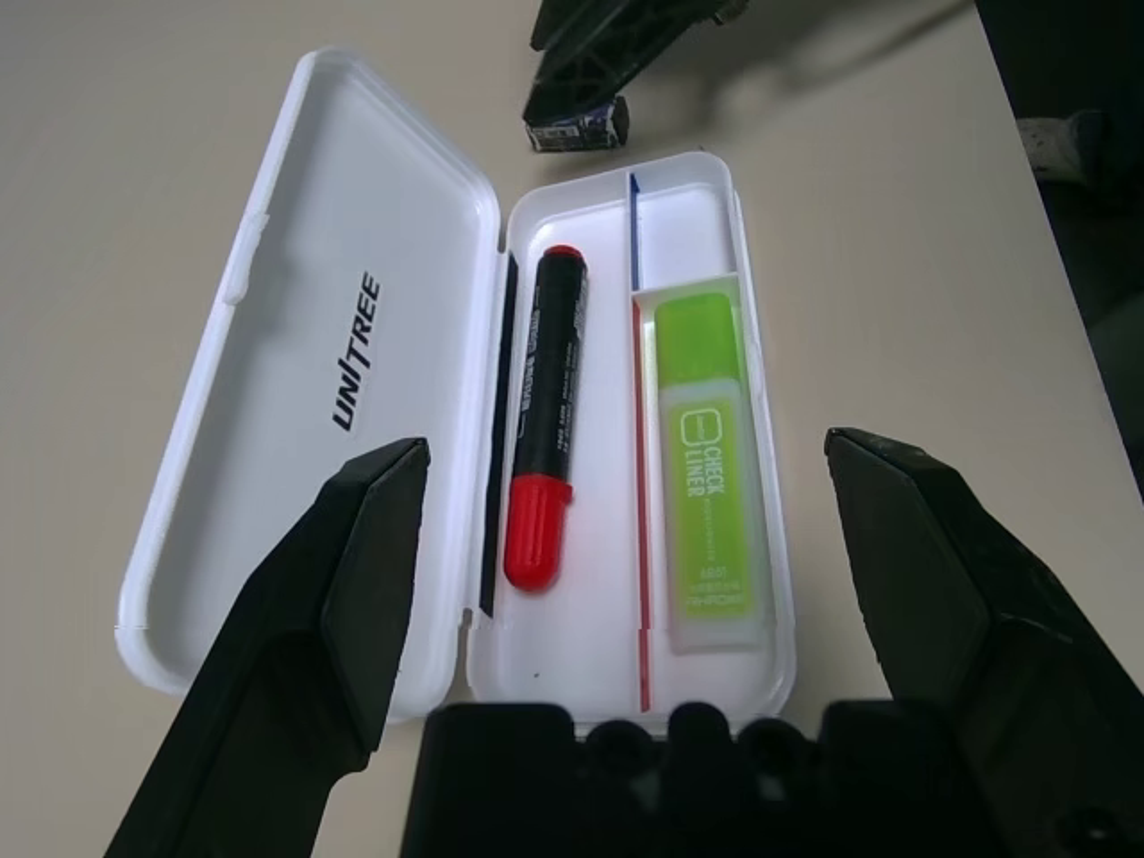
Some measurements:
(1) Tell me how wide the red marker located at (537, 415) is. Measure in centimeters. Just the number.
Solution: 1.6
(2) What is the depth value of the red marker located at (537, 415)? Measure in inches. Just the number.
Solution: 8.5
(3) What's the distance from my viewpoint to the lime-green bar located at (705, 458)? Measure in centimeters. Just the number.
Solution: 19.6
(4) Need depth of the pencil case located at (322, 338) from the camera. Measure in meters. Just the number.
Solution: 0.191
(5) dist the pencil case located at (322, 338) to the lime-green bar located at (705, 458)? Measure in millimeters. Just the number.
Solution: 110
